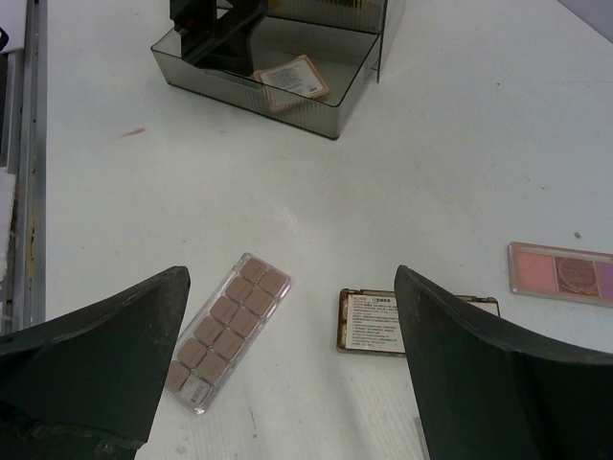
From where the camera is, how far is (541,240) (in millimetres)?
341

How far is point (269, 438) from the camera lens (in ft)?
0.907

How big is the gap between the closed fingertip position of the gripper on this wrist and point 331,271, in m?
0.193

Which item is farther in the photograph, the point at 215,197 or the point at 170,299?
the point at 215,197

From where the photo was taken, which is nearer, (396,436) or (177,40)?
(396,436)

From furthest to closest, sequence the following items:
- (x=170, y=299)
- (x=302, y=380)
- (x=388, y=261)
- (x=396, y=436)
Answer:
(x=388, y=261) → (x=302, y=380) → (x=396, y=436) → (x=170, y=299)

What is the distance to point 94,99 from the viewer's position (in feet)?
1.568

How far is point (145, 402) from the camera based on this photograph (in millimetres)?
112

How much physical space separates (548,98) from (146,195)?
463 mm

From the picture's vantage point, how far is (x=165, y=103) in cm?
46.4

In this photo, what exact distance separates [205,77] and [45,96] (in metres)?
0.231

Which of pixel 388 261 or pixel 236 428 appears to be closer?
pixel 236 428

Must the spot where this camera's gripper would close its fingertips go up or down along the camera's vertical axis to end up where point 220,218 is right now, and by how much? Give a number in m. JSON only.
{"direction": "up", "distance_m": 0.033}

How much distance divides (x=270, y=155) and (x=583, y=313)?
326 mm

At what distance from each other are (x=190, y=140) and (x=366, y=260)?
0.246 meters

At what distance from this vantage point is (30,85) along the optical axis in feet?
1.674

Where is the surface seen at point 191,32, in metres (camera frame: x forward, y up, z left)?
(0.376, 0.206, 0.117)

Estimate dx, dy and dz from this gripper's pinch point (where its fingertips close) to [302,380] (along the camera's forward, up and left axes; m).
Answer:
(0.146, -0.098, -0.003)

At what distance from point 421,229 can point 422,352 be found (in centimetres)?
25.4

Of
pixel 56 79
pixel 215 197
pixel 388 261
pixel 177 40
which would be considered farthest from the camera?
pixel 56 79

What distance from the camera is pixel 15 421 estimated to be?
0.207 feet

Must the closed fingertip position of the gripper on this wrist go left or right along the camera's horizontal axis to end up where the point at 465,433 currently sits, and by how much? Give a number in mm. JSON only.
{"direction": "right", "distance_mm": 43}

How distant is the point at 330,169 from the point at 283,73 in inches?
5.73

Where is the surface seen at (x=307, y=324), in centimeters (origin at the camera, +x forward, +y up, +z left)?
(31.7, -7.5, -0.1)

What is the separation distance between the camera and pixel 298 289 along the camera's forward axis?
0.333 meters

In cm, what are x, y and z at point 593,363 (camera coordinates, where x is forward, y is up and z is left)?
(5.5, -1.9, -4.2)

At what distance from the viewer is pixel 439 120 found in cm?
42.1
